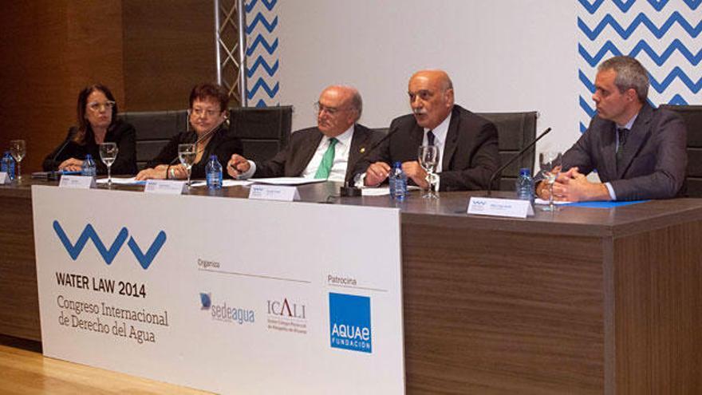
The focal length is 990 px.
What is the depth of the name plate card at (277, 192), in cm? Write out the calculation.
Edges: (249, 191), (298, 194)
True size across the line of sight ≈ 15.7 cm
Size in the image = √((298 − 249)² + (194 − 191)²) = 49 px
Depth = focal length × true size ÷ size in the image = 990 × 15.7 ÷ 49 = 317.2 cm
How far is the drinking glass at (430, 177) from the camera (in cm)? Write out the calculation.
Edges: (429, 144), (427, 198)
True size across the line of sight ≈ 17.0 cm
Size in the image = √((429 − 427)² + (198 − 144)²) = 54 px
Depth = focal length × true size ÷ size in the image = 990 × 17.0 ÷ 54 = 311.7 cm
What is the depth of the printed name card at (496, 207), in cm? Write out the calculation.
Edges: (467, 206), (533, 211)
True size across the line of sight ≈ 17.5 cm
Size in the image = √((533 − 467)² + (211 − 206)²) = 66 px
Depth = focal length × true size ÷ size in the image = 990 × 17.5 ÷ 66 = 262.5 cm
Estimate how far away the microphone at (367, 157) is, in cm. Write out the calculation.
Edges: (396, 126), (344, 185)
True size across the line of sight ≈ 25.8 cm
Size in the image = √((396 − 344)² + (185 − 126)²) = 79 px
Depth = focal length × true size ÷ size in the image = 990 × 25.8 ÷ 79 = 323.3 cm
